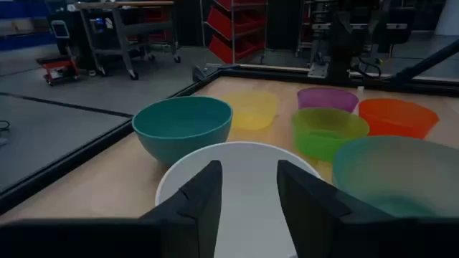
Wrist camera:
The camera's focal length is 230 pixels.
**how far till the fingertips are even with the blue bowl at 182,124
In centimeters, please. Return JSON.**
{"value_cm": 29.4}

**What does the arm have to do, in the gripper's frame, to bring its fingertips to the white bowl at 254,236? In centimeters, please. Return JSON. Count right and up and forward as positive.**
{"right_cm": 1.3, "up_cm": -13.1, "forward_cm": 9.3}

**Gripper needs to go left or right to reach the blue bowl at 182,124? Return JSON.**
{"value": "left"}

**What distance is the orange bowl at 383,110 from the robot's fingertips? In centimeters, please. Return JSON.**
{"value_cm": 43.2}

